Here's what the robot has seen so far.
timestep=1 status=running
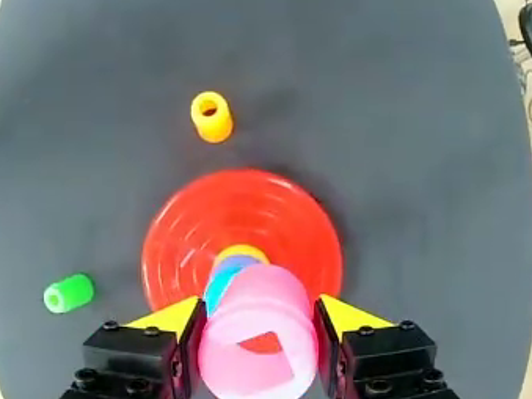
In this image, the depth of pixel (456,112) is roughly 29.9 centimeters.
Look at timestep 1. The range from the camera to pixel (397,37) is 30.1 centimeters.
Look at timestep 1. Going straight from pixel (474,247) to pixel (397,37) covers 23.6 centimeters.
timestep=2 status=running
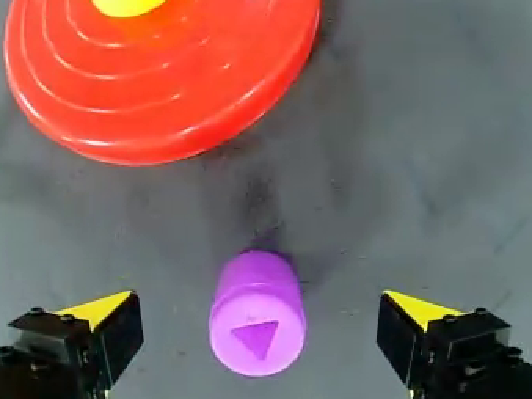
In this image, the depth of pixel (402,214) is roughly 14.6 centimeters.
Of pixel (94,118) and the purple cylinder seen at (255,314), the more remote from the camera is pixel (94,118).
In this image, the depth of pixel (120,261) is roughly 14.6 centimeters.
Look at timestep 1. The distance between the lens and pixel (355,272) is 28.9 centimeters.
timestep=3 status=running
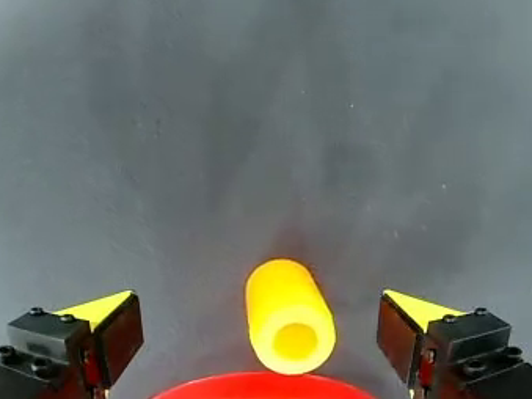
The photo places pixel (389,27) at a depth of 14.4 centimeters.
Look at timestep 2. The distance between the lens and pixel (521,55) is 14.1 centimeters.
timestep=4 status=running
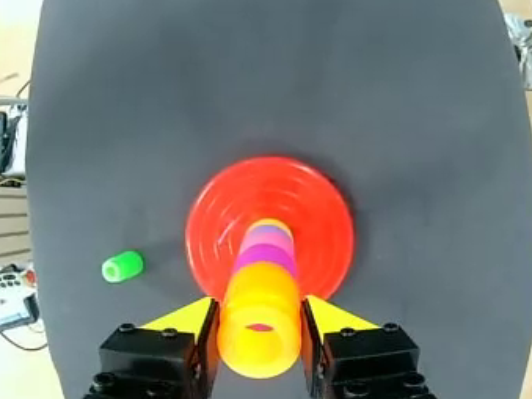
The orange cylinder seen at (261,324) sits 8.4 centimeters from the camera.
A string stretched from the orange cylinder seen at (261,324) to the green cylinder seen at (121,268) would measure 26.6 centimeters.
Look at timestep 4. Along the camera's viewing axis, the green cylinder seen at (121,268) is 30.6 centimeters out.
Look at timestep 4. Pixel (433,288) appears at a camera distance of 33.3 centimeters.
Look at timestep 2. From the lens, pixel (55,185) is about 14.5 centimeters away.
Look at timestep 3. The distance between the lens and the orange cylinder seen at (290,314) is 9.3 centimeters.
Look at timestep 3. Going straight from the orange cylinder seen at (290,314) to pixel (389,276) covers 7.3 centimeters.
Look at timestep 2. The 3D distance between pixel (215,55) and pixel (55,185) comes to 10.4 centimeters.
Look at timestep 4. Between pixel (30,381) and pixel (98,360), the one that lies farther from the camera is pixel (30,381).
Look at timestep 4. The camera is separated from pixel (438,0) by 32.8 centimeters.
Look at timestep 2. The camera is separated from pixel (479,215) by 14.5 centimeters.
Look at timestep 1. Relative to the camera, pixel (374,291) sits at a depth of 28.9 centimeters.
